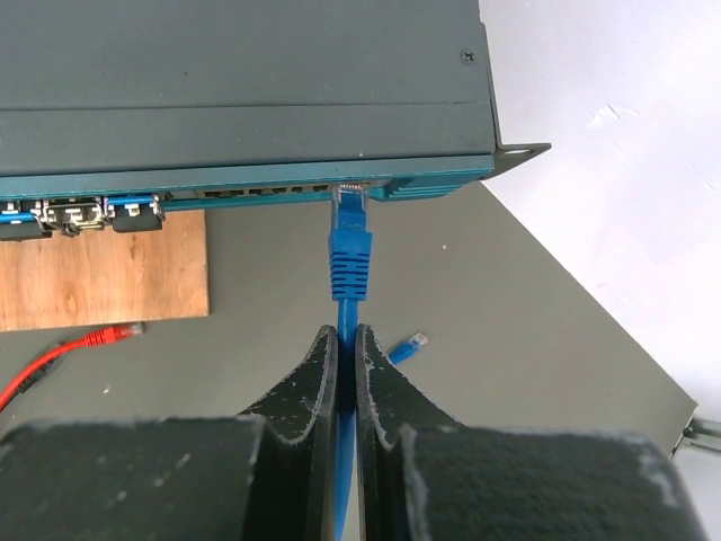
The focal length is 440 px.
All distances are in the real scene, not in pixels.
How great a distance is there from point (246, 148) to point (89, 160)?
38 mm

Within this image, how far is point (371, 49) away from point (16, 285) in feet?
1.22

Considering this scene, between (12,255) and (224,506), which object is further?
(12,255)

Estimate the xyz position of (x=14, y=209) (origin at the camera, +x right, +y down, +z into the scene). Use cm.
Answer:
(-8.4, -1.6, 10.5)

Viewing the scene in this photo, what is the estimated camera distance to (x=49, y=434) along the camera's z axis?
0.113 ft

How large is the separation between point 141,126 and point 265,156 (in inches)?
1.23

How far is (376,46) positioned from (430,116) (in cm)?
2.5

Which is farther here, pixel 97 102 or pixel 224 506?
pixel 97 102

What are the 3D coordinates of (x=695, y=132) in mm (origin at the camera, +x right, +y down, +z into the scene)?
(228, -97, 297)

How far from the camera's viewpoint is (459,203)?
18.88 inches

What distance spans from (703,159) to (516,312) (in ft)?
0.74

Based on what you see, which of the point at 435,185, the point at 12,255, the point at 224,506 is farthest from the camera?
the point at 12,255

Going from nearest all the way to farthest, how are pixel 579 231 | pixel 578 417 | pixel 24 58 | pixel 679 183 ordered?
1. pixel 24 58
2. pixel 679 183
3. pixel 579 231
4. pixel 578 417

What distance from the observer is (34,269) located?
359 millimetres

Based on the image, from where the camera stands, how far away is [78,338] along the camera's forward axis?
369mm

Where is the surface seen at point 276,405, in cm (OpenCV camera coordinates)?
(-1.7, 2.6, 8.7)

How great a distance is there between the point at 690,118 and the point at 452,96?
0.846 ft

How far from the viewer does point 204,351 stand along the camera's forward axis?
395 mm

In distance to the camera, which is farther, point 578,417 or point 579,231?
point 578,417

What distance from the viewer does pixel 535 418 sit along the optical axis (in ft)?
1.56

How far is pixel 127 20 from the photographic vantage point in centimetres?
11.1

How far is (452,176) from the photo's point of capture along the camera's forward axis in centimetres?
13.6

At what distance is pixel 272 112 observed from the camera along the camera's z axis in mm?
118
